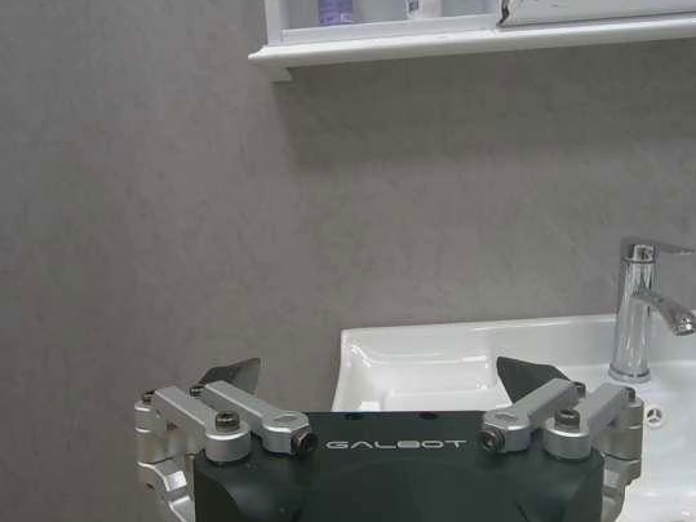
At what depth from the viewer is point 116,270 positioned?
766 mm

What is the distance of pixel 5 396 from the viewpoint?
815 mm

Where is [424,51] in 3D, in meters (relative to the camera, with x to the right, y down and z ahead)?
(0.089, -0.245, 0.583)

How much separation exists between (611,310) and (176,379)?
66.1 cm

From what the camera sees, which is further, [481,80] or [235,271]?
[235,271]

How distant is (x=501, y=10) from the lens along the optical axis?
56.1 centimetres

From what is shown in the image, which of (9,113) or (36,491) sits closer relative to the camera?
(9,113)

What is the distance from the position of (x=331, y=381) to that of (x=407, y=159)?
350mm

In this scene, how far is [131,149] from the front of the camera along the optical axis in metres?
0.73

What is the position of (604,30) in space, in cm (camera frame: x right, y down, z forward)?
(28.8, -25.9, 55.5)

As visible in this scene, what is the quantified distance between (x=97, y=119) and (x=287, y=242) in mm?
325

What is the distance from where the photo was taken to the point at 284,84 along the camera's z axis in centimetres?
69.8

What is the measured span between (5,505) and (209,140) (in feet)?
2.32

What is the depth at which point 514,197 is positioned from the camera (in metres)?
0.70

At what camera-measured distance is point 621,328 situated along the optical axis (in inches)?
25.92

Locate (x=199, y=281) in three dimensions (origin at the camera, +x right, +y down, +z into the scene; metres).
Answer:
(-0.222, 0.030, 0.762)

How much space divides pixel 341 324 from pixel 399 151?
0.871 ft

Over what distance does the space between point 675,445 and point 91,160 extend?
0.87m

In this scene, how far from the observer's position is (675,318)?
1.810 feet

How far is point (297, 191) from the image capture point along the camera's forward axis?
724 millimetres

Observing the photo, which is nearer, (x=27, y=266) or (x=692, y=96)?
(x=692, y=96)
